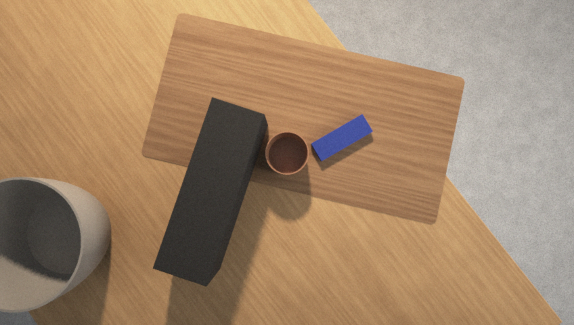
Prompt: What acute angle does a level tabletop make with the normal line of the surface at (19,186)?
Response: ~6°.

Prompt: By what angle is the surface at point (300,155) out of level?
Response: ~0°.

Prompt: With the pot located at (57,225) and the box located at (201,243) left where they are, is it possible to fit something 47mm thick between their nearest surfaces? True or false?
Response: True.

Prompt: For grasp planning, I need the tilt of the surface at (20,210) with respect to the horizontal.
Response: ~72°.

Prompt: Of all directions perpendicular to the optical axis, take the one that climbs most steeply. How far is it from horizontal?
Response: ~3°.

